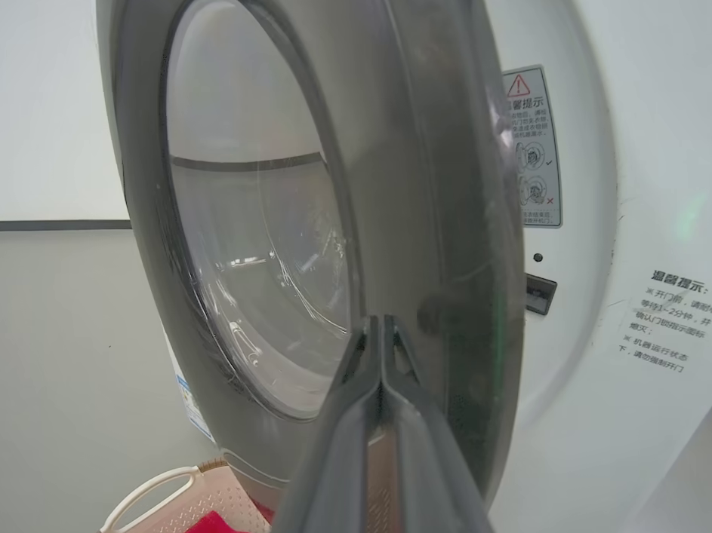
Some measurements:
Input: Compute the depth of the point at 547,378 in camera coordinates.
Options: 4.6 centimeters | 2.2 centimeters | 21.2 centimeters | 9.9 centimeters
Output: 21.2 centimeters
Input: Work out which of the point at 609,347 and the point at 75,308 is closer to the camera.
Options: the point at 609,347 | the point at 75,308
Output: the point at 609,347
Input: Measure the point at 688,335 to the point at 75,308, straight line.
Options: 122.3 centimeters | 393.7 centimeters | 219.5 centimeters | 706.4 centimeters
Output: 122.3 centimeters
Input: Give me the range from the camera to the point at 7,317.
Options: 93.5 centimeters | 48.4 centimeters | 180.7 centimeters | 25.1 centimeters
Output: 93.5 centimeters
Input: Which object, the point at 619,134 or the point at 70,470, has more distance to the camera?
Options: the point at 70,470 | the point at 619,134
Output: the point at 70,470
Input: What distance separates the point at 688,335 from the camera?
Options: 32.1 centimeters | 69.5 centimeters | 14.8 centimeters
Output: 14.8 centimeters
